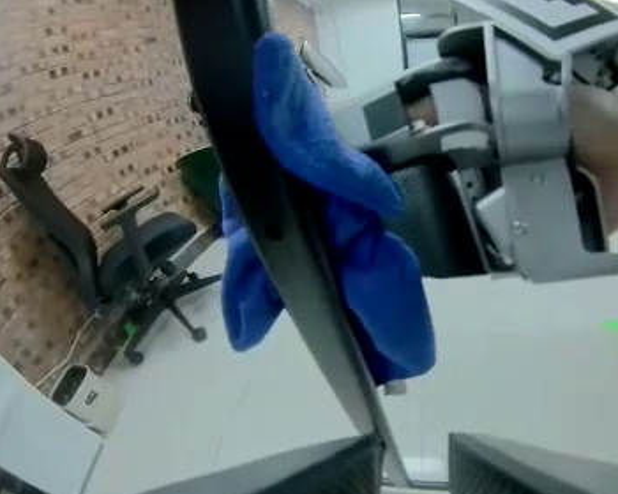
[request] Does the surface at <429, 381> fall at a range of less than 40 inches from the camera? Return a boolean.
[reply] true
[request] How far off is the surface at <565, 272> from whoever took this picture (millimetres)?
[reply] approximately 84 millimetres
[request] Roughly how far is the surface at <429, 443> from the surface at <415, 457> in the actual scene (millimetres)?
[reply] approximately 54 millimetres
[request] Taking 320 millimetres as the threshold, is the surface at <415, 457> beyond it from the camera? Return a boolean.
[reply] true
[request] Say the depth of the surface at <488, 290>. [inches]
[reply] approximately 36.3 inches
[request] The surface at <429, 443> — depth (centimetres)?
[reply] approximately 51.5 centimetres
